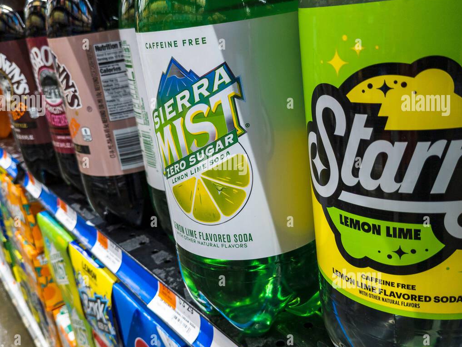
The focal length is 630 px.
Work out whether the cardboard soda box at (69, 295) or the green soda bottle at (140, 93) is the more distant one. Probably the cardboard soda box.
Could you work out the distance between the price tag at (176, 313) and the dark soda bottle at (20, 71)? 40.4 centimetres or so.
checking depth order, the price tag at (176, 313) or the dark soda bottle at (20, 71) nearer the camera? The price tag, I think.
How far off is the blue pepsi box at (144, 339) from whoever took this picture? It's about 56.0 centimetres away.
